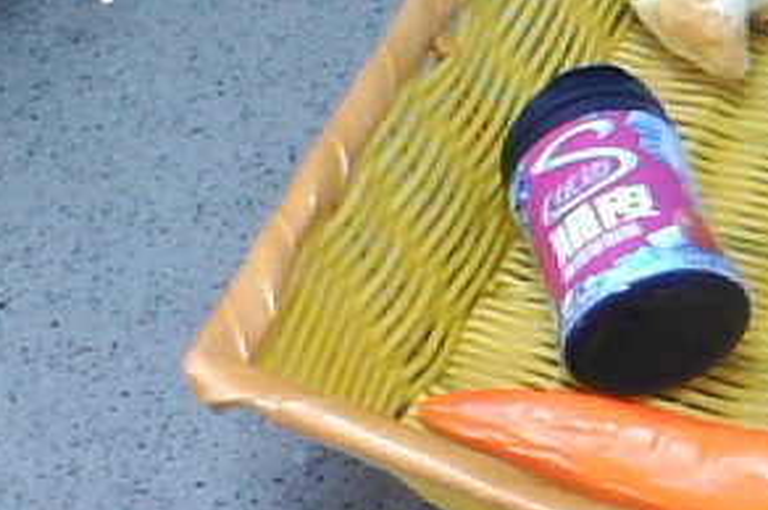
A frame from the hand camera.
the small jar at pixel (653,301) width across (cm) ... 4.2
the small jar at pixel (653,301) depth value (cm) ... 31.6
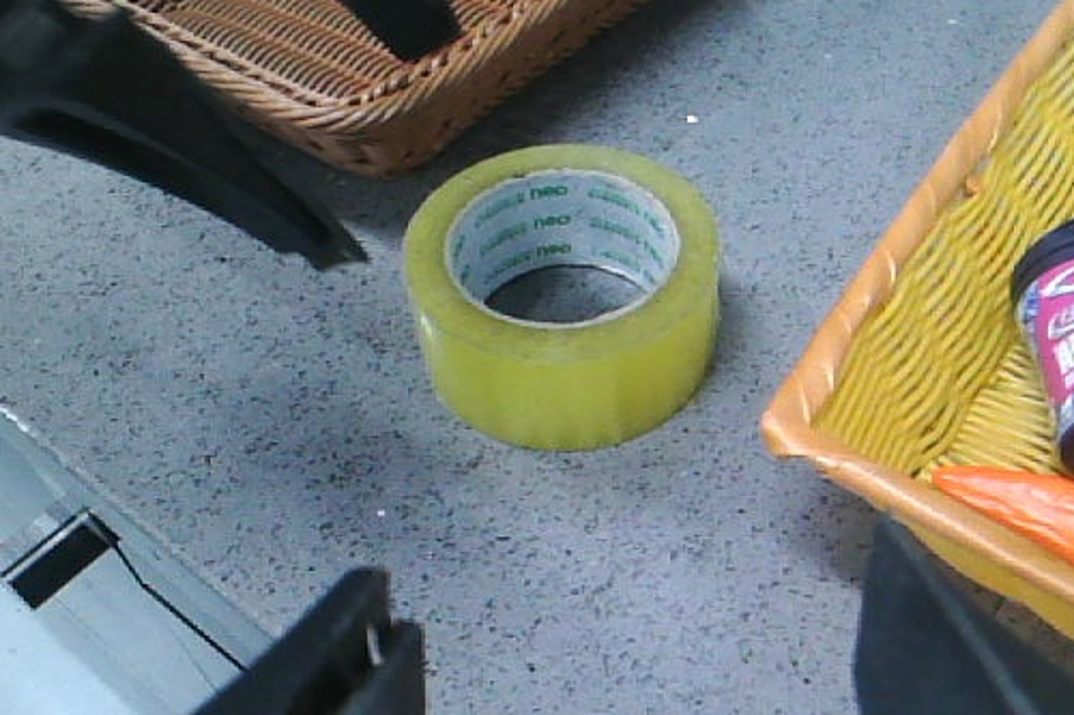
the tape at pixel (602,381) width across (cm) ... 10.2
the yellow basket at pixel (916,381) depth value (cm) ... 34.0
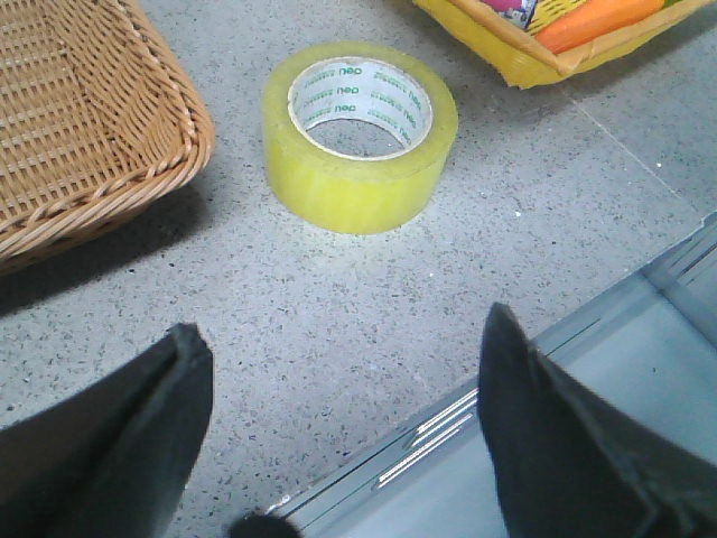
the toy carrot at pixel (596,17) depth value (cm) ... 39.7
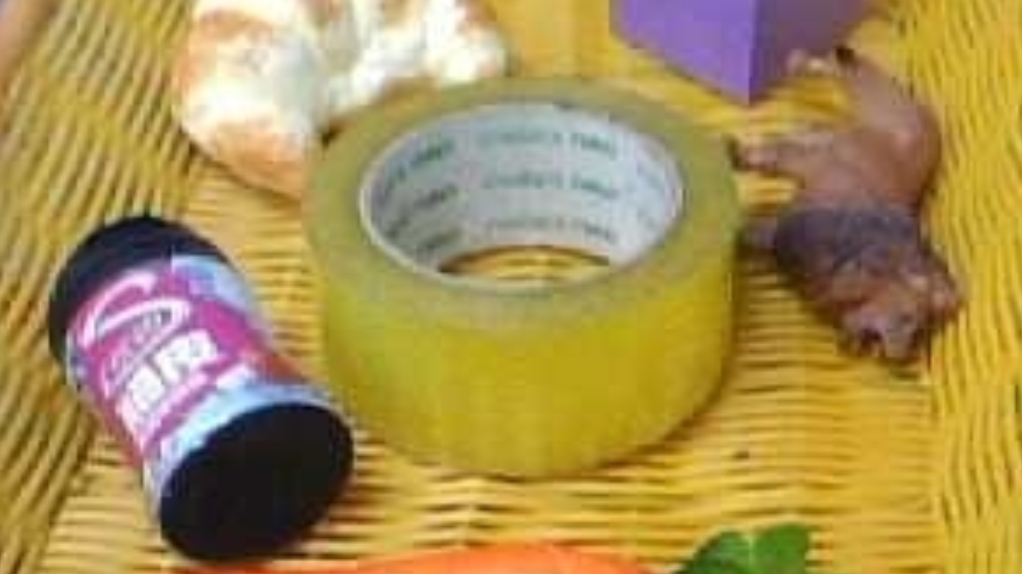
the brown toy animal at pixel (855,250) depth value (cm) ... 45.7
